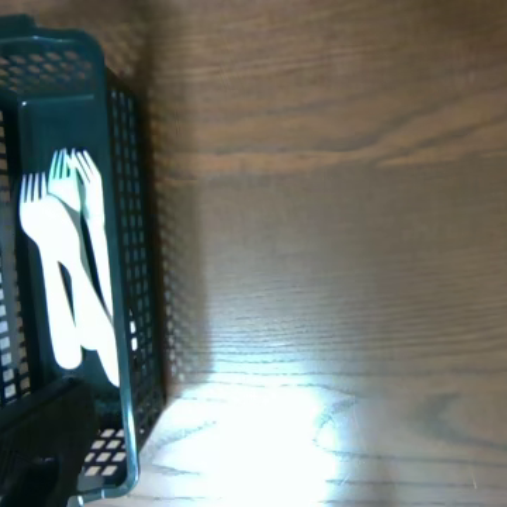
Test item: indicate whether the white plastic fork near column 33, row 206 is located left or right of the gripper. left
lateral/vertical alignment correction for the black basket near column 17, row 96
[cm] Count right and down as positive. (-22.2, -3.5)
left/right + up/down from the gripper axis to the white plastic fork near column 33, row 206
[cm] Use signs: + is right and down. (-21.0, 4.2)
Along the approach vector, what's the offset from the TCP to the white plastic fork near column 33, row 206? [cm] 25.7
